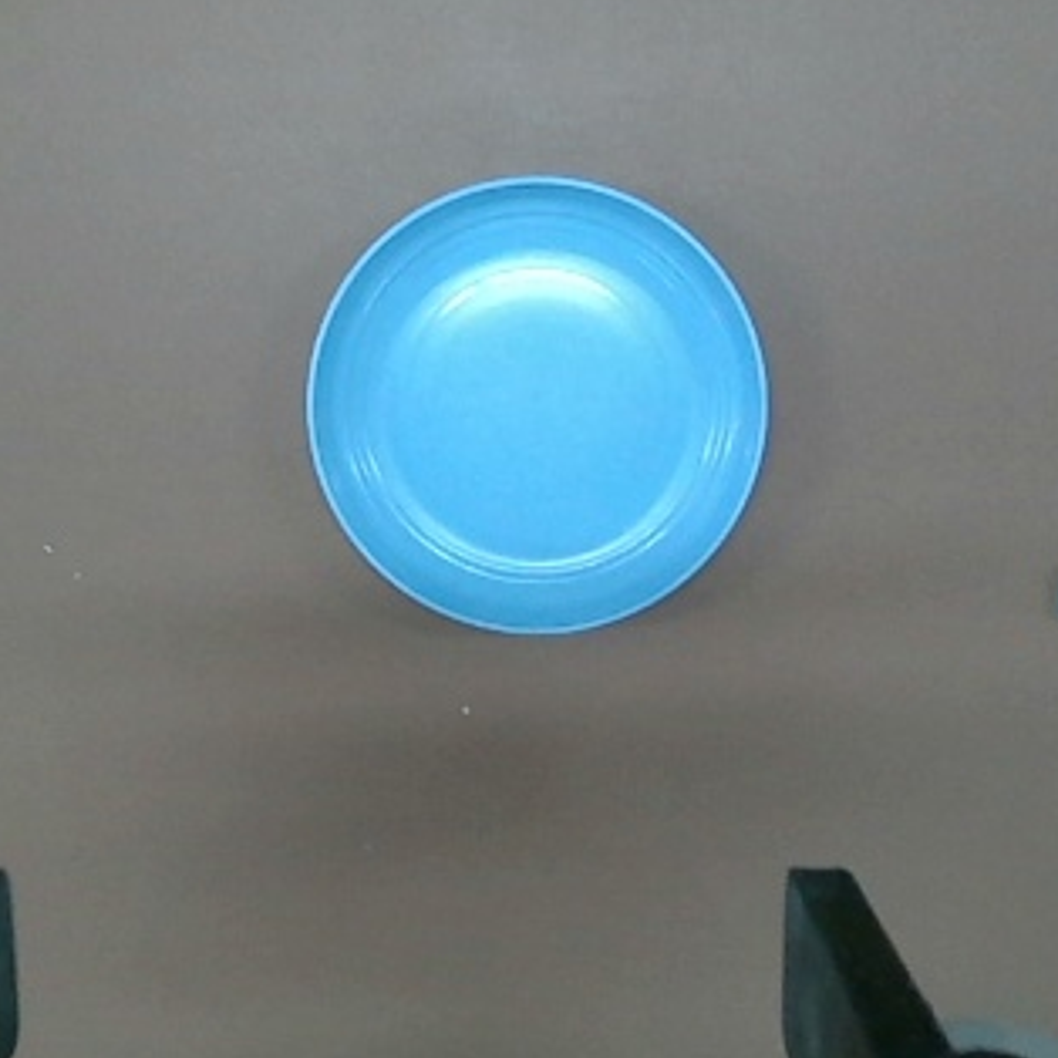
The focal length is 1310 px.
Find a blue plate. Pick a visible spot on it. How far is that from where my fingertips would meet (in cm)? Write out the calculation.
Where the fingertips would meet: pixel (403, 899), depth ≈ 16.4 cm
Blue plate: pixel (544, 406), depth ≈ 58.1 cm
Forward = object depth - fingertip depth = 58.1 - 16.4 = 41.7 cm
Right of the fingertips ≈ 3.6 cm
Down from the fingertips ≈ -6.2 cm
Straight-line distance = sqrt(forward^2 + right^2 + down^2) = sqrt(41.7^2 + 3.6^2 + (-6.2)^2) = 42.3 cm
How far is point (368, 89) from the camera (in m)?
0.58
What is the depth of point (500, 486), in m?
0.58
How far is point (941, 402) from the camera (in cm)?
58.0
